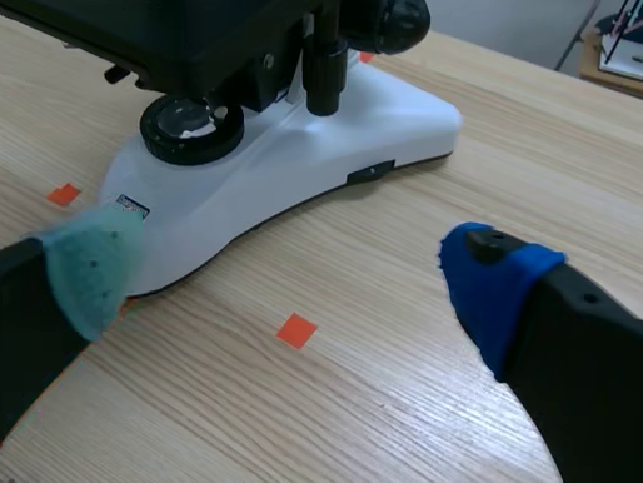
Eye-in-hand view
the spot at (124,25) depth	19 centimeters
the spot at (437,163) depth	41 centimeters
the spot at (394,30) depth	30 centimeters
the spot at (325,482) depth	26 centimeters
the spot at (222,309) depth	32 centimeters
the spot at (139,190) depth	30 centimeters
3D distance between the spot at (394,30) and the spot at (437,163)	14 centimeters
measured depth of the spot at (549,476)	27 centimeters
